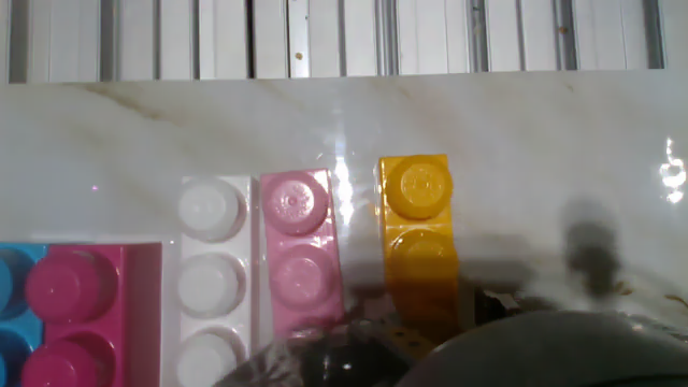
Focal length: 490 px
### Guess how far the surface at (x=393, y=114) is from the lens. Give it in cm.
23.1

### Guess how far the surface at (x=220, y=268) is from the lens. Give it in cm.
19.3

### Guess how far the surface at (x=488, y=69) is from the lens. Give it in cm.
23.4

